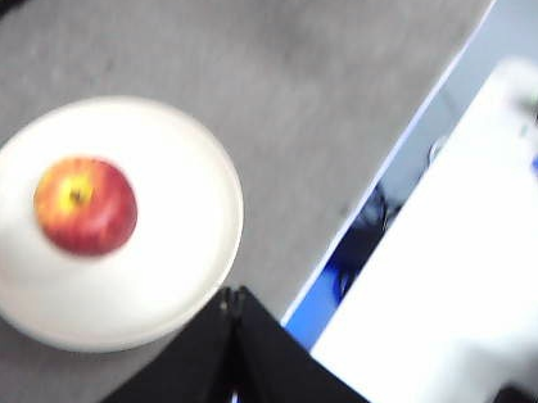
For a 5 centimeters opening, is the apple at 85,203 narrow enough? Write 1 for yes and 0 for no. 0
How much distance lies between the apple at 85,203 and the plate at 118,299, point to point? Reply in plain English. Close to 7.7 centimeters.
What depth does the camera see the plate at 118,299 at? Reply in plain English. The depth is 42.7 centimeters.
